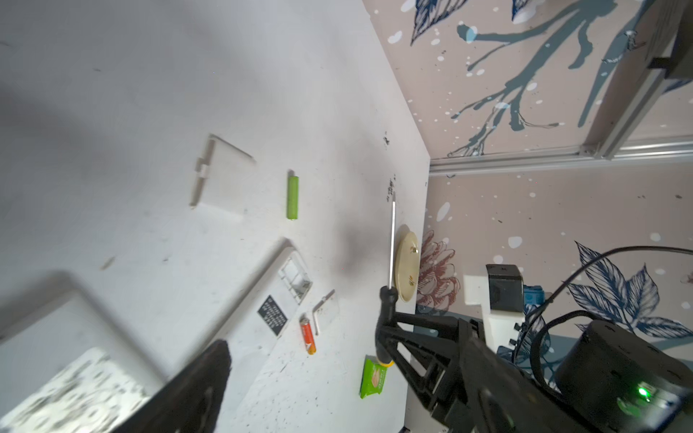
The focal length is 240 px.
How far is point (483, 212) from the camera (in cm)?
71.7
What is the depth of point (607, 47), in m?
0.410
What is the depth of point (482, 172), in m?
0.757
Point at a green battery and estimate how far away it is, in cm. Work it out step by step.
Position in the image: (292, 194)
Edge pixels: (292, 219), (293, 176)
Size in the image = sqrt((293 - 292)^2 + (219 - 176)^2) = 43 px
Real size ≈ 4.3 cm
Distance from the camera = focal length * real size / size in the image = 240 * 4.3 / 43 = 24.0 cm
